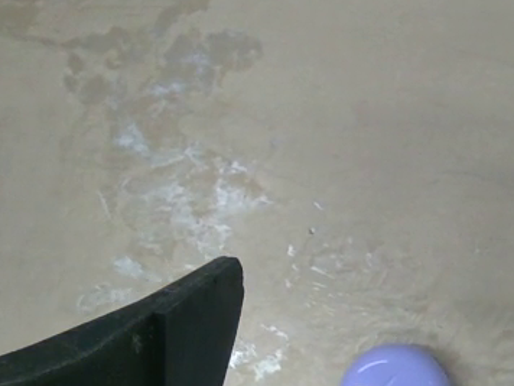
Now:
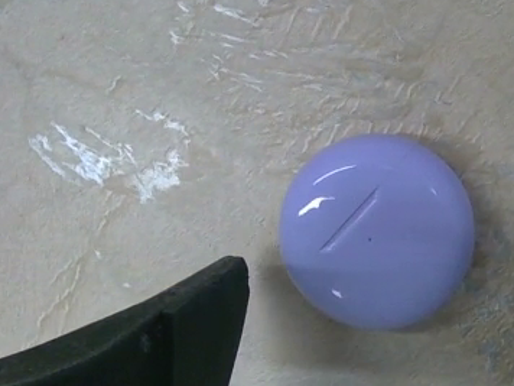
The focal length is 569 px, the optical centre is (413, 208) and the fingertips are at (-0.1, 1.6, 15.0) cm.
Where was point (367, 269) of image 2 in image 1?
out of view
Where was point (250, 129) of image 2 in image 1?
[325, 338]
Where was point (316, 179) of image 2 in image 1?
[361, 369]
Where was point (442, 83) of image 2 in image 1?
[438, 314]
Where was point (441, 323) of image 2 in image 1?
out of view
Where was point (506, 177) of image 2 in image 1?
[475, 372]
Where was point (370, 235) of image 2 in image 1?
out of view
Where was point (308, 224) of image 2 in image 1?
out of view
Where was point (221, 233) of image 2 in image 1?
out of view
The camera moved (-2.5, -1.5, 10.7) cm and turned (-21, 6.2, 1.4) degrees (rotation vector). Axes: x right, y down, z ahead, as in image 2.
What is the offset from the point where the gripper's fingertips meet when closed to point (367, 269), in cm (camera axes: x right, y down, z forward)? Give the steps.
Same point in image 1: out of view, so can't triangulate
Estimated depth ≈ 13.8 cm
Right of the camera = (x - centre x) × depth / focal length = (367 - 413) × 13.8 / 569 = -1.1 cm
Down from the camera = (y - centre y) × depth / focal length = (269 - 208) × 13.8 / 569 = 1.5 cm
Offset = (right, down, depth) - fingertips = (-1.1, 1.5, 13.8) - (-0.1, 1.6, 15.0) = (-1.0, -0.1, -1.2) cm
Between the fingers? yes
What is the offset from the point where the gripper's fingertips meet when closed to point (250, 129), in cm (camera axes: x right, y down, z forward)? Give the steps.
Same point in image 1: (325, 338)
Lens distortion: small, but the point shifts too little to triangulate reliably
Estimated depth ≈ 15.7 cm
Right of the camera = (x - centre x) × depth / focal length = (250 - 413) × 15.7 / 569 = -4.5 cm
Down from the camera = (y - centre y) × depth / focal length = (129 - 208) × 15.7 / 569 = -2.2 cm
Offset = (right, down, depth) - fingertips = (-4.5, -2.2, 15.7) - (-0.1, 1.6, 15.0) = (-4.4, -3.8, 0.7) cm
Between the fingers? no
